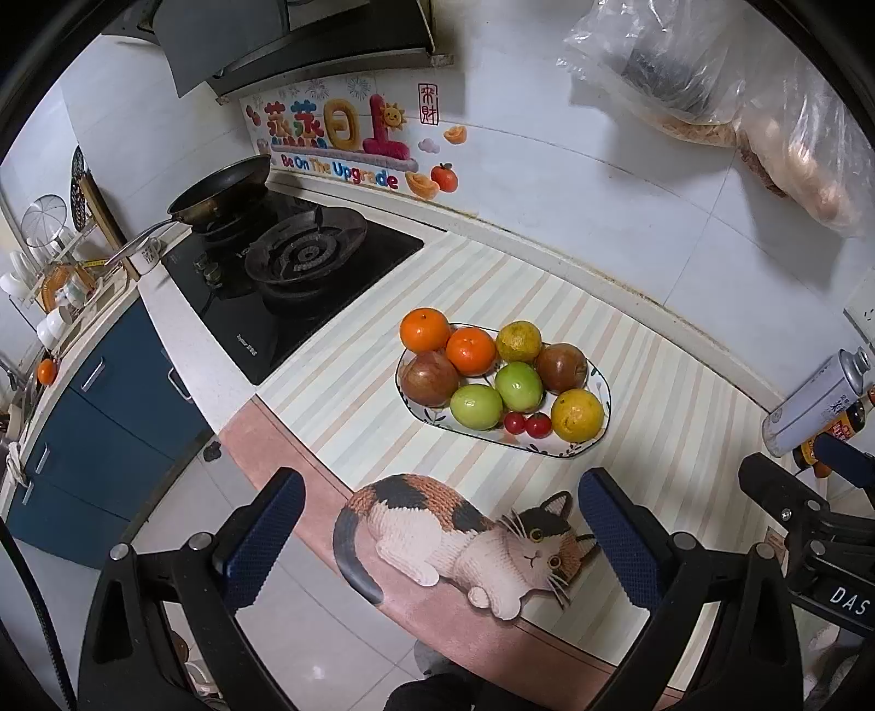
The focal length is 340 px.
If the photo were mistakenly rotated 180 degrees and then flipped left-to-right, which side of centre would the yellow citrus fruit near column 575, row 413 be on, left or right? Right.
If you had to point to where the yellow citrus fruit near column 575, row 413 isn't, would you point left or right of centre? Left.
